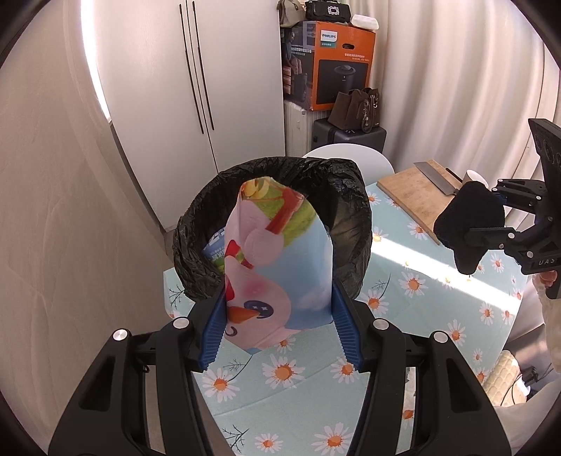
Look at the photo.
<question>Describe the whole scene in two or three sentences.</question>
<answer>A black gripper holds a crinkled, colourful plastic packet in front of an open container lined with a black bag, which stands on a pale blue cloth printed with daisies. Tall white cabinet doors and some stacked boxes and bags are in the background, next to a pale curtain. Another black gripper reaches in from the right, near a wooden board.</answer>
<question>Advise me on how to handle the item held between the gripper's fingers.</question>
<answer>Keep a gentle but steady grip on the crinkly packet so it doesn't slip, and let go only once it's over the opening where you want it.</answer>
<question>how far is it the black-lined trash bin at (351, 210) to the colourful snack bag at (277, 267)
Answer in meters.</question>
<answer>0.238 m.</answer>
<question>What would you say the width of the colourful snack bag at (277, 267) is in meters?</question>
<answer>0.050 m.</answer>
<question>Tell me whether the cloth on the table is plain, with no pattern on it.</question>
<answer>No, the cloth is printed with daisies.</answer>
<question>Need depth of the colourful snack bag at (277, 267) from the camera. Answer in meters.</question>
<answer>0.084 m.</answer>
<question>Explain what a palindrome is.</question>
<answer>A palindrome is a word or phrase that reads the same forwards and backwards, such as "level".</answer>
